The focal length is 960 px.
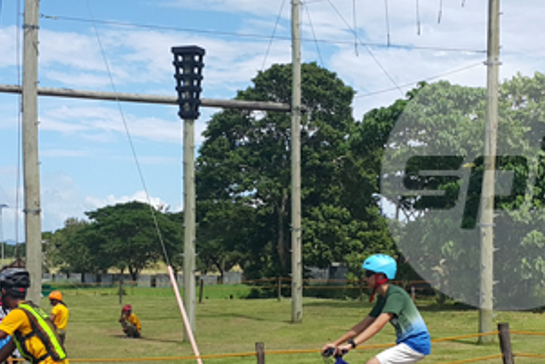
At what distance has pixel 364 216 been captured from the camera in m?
58.3

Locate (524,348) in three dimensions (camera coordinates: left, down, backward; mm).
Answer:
(-6557, 4342, -24484)

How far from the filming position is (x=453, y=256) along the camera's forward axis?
4247 centimetres

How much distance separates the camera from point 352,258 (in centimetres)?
5151

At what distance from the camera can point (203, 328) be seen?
33522 mm

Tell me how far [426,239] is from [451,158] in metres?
4.00

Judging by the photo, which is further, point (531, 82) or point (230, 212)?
point (230, 212)

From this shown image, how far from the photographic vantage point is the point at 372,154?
54668mm

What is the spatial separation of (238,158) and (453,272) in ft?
71.7

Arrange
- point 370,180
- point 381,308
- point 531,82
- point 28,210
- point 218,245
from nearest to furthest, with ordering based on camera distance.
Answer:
point 381,308 → point 28,210 → point 531,82 → point 370,180 → point 218,245

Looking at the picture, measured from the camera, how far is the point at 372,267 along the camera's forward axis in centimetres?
862

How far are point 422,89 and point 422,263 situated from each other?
9026 millimetres

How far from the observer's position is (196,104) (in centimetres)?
2565

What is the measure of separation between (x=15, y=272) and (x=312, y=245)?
46735mm

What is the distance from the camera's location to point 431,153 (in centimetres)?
4646

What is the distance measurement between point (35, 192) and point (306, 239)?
3698 cm

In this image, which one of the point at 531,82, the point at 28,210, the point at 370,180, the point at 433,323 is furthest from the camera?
the point at 370,180

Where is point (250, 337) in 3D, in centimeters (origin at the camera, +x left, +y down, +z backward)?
(66, 479, -2965)

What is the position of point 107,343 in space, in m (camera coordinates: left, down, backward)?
(4.65, 4.58, -27.76)

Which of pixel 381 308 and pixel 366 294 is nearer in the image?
pixel 381 308

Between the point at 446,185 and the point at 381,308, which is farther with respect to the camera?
the point at 446,185

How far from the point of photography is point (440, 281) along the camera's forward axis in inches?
1774

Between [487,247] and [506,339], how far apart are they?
11549 millimetres
